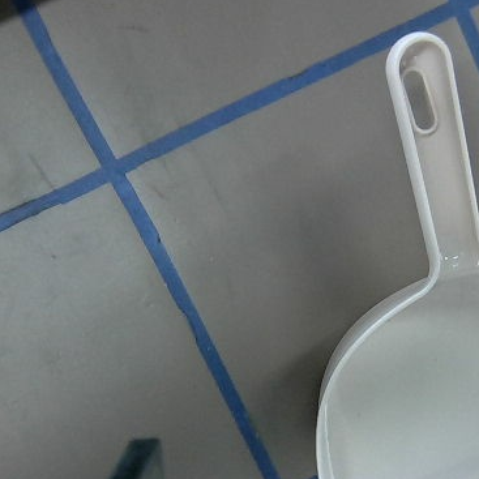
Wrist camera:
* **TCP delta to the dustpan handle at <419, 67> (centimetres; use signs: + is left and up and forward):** -5, +13, +23
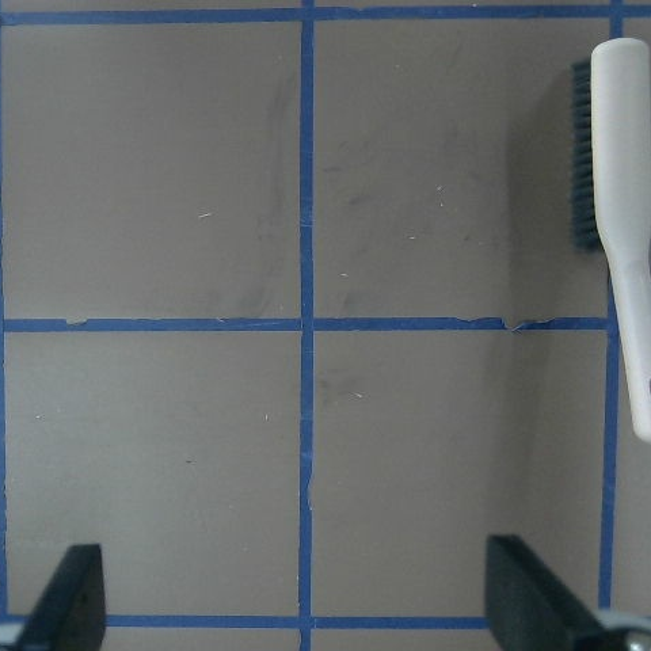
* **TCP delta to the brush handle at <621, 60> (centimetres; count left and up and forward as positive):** -24, +21, +29
